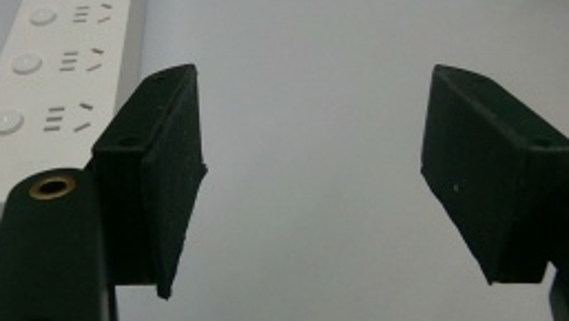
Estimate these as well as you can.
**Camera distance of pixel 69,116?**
Roughly 23 cm.

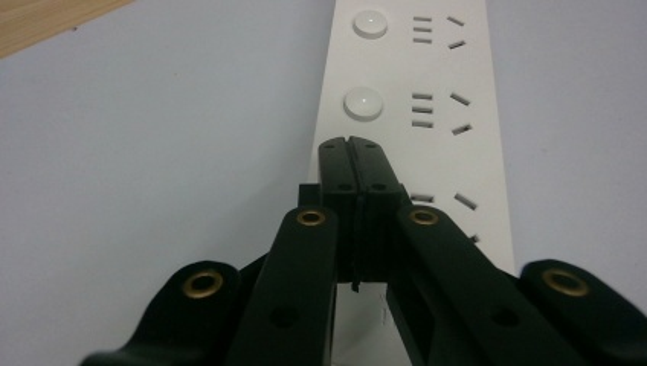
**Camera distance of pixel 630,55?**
Roughly 18 cm.

